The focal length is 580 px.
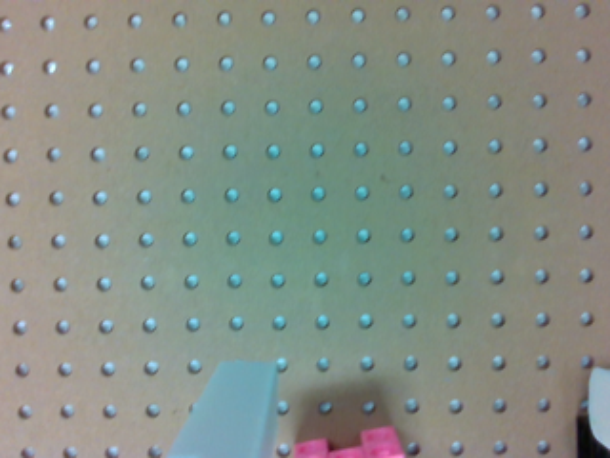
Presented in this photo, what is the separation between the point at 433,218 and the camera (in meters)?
0.34

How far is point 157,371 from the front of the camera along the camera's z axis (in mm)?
344

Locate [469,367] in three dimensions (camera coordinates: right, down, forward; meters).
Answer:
(0.095, 0.081, 0.341)

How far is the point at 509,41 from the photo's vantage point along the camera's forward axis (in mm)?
332

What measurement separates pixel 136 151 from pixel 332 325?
15.2 cm

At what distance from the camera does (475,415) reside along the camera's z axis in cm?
34.3

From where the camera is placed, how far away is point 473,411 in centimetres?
34.3

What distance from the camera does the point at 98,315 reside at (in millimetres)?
343

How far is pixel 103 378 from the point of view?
0.34 meters

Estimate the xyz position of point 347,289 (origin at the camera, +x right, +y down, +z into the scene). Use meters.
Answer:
(0.024, 0.036, 0.340)

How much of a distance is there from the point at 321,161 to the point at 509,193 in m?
0.11

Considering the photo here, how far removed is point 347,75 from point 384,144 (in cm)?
4.4

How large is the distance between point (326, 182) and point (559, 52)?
5.89 inches

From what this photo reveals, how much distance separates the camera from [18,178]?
0.34m

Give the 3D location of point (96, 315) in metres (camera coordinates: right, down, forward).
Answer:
(-0.122, 0.051, 0.343)

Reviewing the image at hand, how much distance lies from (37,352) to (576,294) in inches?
12.37

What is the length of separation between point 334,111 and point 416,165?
0.184 ft

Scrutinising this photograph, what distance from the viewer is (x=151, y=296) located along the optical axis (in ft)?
1.12
